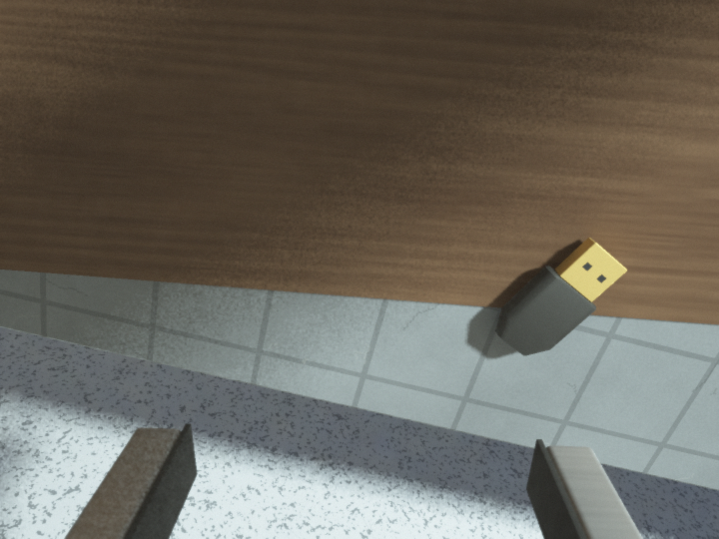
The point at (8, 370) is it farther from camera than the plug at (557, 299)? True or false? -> True
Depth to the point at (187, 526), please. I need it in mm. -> 374
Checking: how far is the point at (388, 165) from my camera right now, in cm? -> 12.2
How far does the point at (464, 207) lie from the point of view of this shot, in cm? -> 12.6
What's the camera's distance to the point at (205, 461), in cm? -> 43.2
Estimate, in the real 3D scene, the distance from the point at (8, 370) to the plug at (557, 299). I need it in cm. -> 52.7
